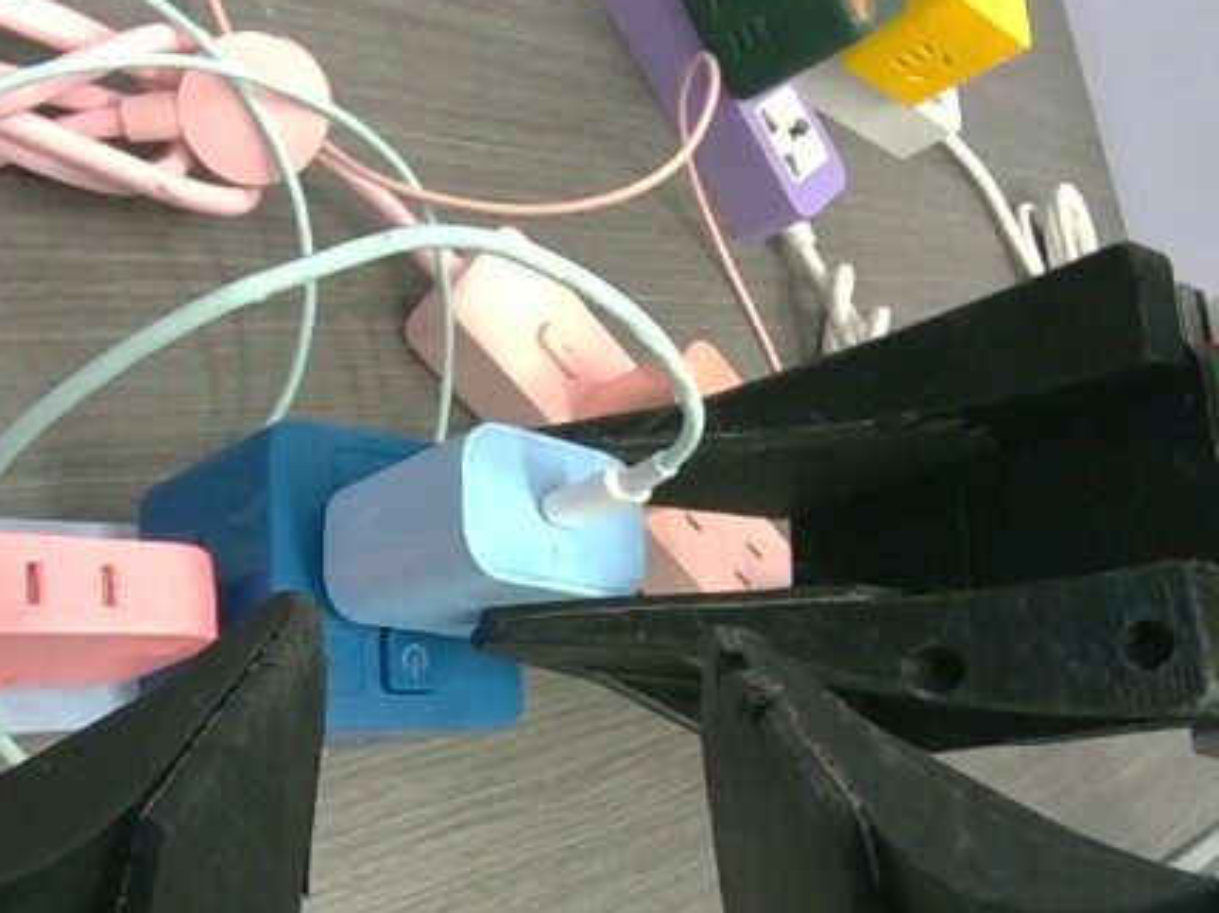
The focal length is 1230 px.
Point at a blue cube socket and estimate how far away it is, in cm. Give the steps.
Position in the image: (418, 684)
Opposite edges: (263, 432), (383, 732)
Size in pixels = sqrt((383 - 263)^2 + (732 - 432)^2) = 323 px
Physical size ≈ 6.0 cm
Depth = focal length * physical size / size in pixels = 1230 * 6.0 / 323 = 22.8 cm
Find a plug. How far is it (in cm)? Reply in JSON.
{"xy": [452, 548], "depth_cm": 19.9}
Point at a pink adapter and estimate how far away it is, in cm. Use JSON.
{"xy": [83, 611], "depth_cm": 20.0}
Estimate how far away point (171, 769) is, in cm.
9.1
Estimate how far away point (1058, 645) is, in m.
0.191
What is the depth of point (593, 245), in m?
0.438
